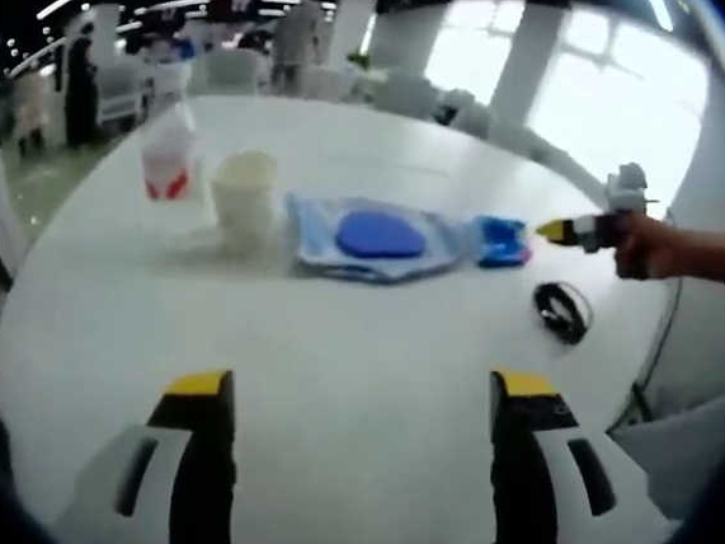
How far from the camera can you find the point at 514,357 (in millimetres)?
244

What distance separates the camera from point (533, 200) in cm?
69.5

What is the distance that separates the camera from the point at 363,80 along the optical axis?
2408 millimetres

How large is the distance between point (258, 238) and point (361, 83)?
116.90 inches

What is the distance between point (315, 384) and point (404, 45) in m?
5.483

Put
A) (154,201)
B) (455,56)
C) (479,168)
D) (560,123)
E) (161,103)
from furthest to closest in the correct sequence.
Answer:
(455,56) > (560,123) > (479,168) > (154,201) > (161,103)

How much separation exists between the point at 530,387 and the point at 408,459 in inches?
4.53

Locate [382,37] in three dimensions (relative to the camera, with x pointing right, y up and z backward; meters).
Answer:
(0.442, 4.765, -3.957)

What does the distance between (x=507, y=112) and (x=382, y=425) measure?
314.7 centimetres

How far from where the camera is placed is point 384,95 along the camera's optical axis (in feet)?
6.017

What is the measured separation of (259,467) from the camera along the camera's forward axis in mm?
128

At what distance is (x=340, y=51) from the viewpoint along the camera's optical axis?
3883mm

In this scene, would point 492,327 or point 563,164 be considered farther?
point 563,164

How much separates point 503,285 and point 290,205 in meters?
0.289

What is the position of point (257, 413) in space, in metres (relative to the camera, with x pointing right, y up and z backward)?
(-0.070, -0.096, -0.153)

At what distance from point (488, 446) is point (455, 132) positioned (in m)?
1.248

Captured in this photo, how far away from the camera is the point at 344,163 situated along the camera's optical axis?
462 millimetres

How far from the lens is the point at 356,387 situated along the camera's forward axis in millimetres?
189

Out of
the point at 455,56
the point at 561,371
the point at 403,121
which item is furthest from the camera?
the point at 455,56

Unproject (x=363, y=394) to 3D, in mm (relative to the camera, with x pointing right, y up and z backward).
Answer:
(1, -90, -185)

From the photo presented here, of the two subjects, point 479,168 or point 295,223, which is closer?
point 295,223

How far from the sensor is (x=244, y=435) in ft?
0.459

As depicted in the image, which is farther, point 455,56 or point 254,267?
point 455,56
